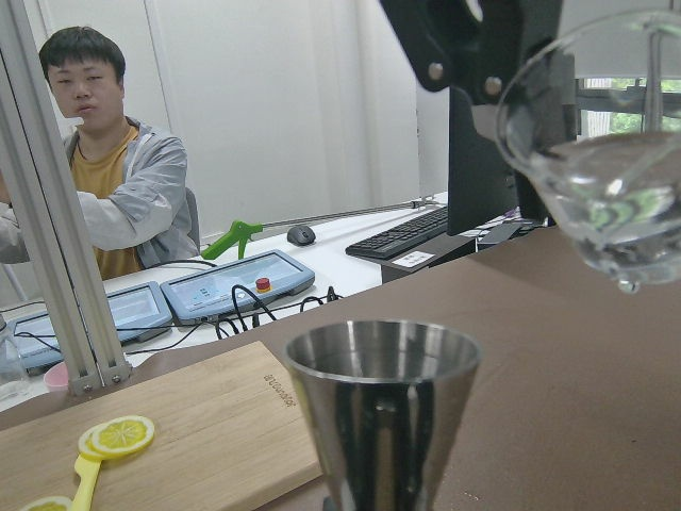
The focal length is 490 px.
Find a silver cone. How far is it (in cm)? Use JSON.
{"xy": [384, 405], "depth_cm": 10.0}
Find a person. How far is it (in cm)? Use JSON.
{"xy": [106, 169], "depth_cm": 135.2}
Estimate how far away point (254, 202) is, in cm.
276.2
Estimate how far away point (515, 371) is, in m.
0.567
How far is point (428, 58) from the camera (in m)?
0.190
